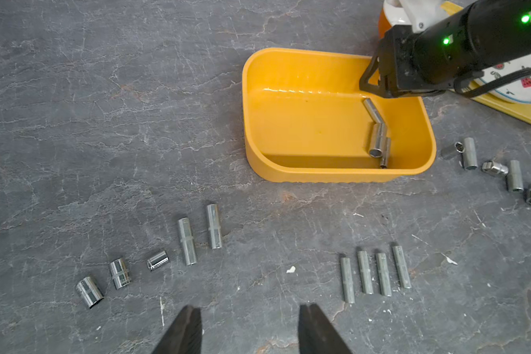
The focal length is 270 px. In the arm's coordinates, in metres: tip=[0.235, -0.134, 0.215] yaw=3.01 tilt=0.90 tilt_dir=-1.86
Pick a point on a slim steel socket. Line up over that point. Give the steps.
Slim steel socket: at (363, 262)
Where the gripper would land: (210, 298)
Error right in the picture: about 0.182 m
Error up in the picture: about 0.035 m
Picture right, in the arm's axes = (cos(yaw), sin(yaw)) = (cos(3.01), sin(3.01)) = (-0.991, 0.131)
Picture up, in the arm's axes = (-sin(yaw), cos(yaw)) = (-0.131, -0.991)
Move = error right * picture right + error up * picture up = 0.182 * (-0.991, 0.131) + 0.035 * (-0.131, -0.991) = (-0.185, -0.011) m
Target = tip + move = (0.235, -0.134) + (-0.185, -0.011) = (0.050, -0.145) m
Distance to move = sqrt((-0.185)^2 + (-0.011)^2) = 0.185 m
Already lined up (within 0.02 m)? 0.185 >= 0.02, so no
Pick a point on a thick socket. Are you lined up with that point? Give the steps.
Thick socket: at (213, 211)
Where the gripper would land: (210, 298)
Error right in the picture: about -0.002 m
Error up in the picture: about 0.086 m
Picture right, in the arm's axes = (cos(yaw), sin(yaw)) = (cos(3.01), sin(3.01)) = (-0.991, 0.131)
Picture up, in the arm's axes = (-sin(yaw), cos(yaw)) = (-0.131, -0.991)
Move = error right * picture right + error up * picture up = -0.002 * (-0.991, 0.131) + 0.086 * (-0.131, -0.991) = (-0.009, -0.085) m
Target = tip + move = (0.235, -0.134) + (-0.009, -0.085) = (0.226, -0.219) m
Distance to move = sqrt((-0.009)^2 + (-0.085)^2) = 0.085 m
Lined up (within 0.02 m)? 0.085 >= 0.02, so no
